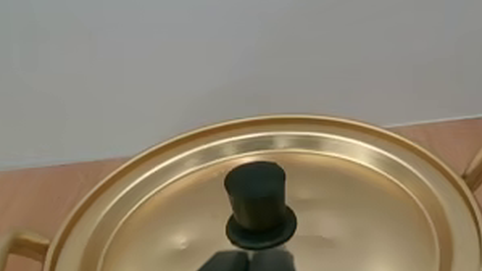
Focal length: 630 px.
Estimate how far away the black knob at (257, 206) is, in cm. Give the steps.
True size ≈ 2.1 cm
Edge pixels: (231, 207), (288, 205)
Apparent size = √((288 − 231)² + (207 − 205)²) = 57 px
Depth = focal length × true size / apparent size = 630 × 2.1 / 57 = 23.2 cm
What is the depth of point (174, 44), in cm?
40.6
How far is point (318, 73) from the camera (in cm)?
42.4
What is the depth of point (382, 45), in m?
0.418
